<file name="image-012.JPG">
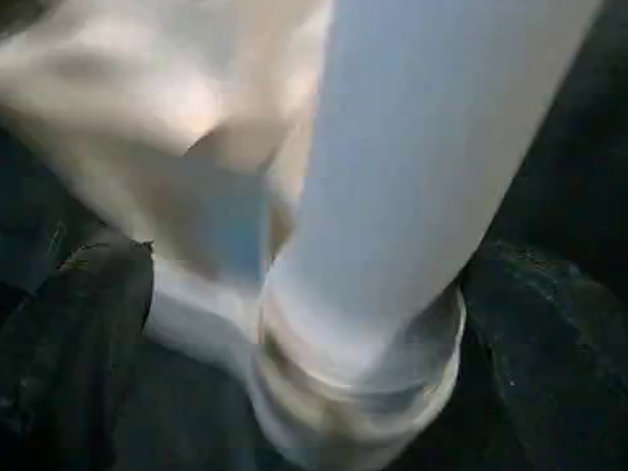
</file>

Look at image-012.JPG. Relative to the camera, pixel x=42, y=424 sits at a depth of 2.4 inches.
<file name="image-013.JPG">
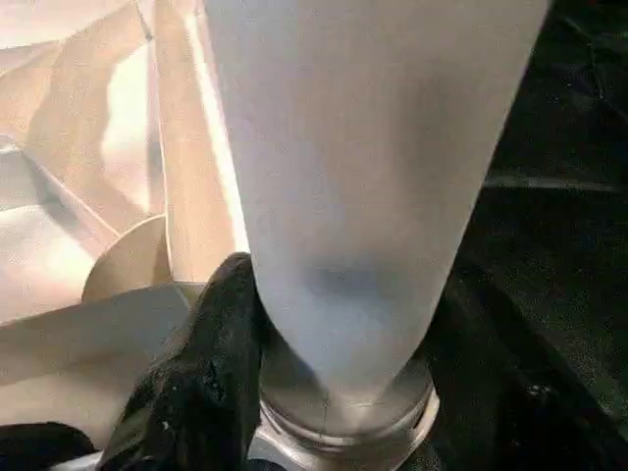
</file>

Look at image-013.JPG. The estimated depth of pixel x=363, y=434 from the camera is 4.0 inches.
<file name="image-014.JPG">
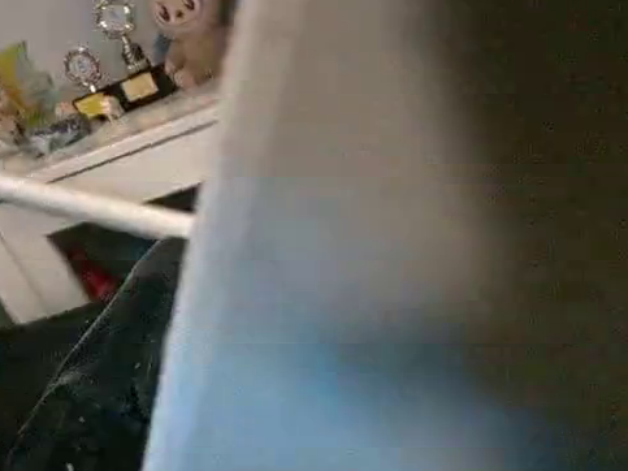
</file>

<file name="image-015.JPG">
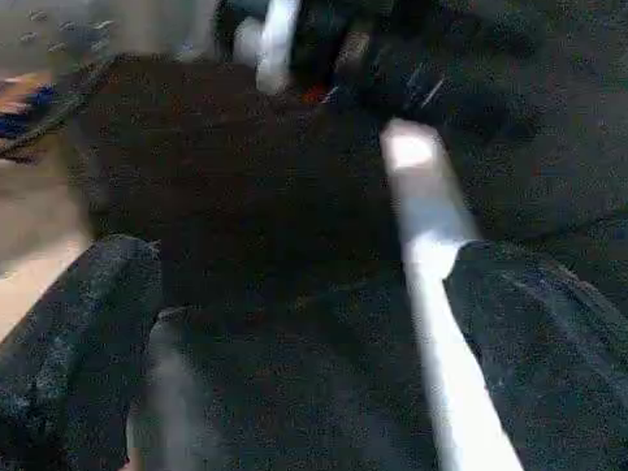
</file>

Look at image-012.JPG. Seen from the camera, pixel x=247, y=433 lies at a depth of 8.0 inches.
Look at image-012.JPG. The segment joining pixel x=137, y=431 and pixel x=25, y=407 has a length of 6.0 inches.
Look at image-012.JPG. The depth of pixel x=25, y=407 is 2.3 inches.
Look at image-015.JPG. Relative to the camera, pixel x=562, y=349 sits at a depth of 3.1 inches.
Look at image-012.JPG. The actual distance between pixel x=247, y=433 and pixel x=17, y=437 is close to 6.1 inches.
